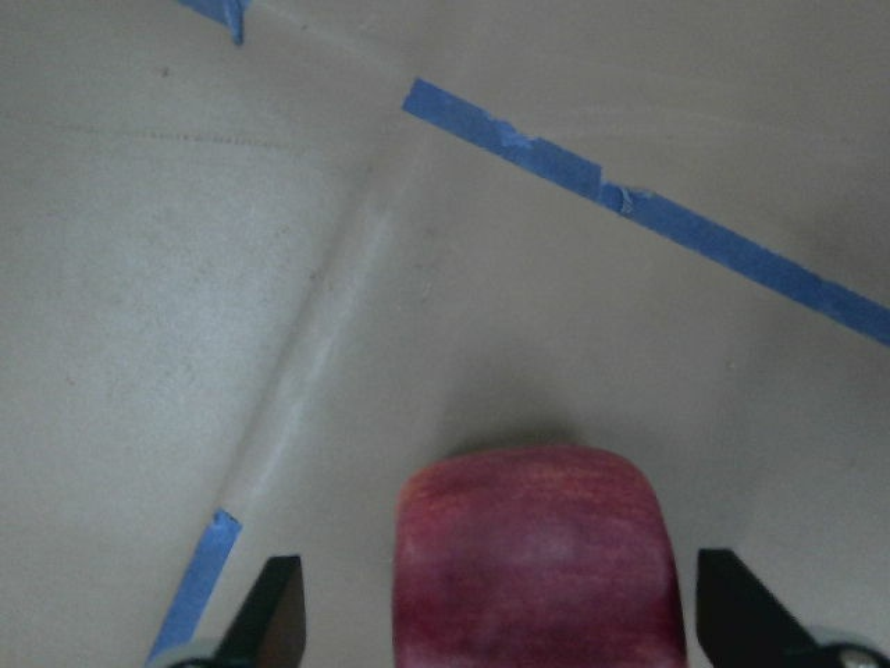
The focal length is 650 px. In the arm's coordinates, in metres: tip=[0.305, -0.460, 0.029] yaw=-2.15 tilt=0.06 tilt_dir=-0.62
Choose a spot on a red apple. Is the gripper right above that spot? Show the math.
Red apple: pixel (536, 557)
Where the gripper would land: (495, 567)
Offset right in the picture ~ 0.007 m
Offset up in the picture ~ 0.013 m
Picture right, in the arm's axes = (cos(yaw), sin(yaw)) = (cos(-2.15), sin(-2.15)) = (-0.547, -0.837)
Picture up, in the arm's axes = (-sin(yaw), cos(yaw)) = (0.837, -0.547)
Move = offset right * picture right + offset up * picture up = 0.007 * (-0.547, -0.837) + 0.013 * (0.837, -0.547) = (0.007, -0.013) m
Target = tip + move = (0.305, -0.460) + (0.007, -0.013) = (0.312, -0.473) m
Length of the move = sqrt(0.007**2 + (-0.013)**2) = 0.015 m
Lined up (within 0.02 m)? 0.015 < 0.02, so yes
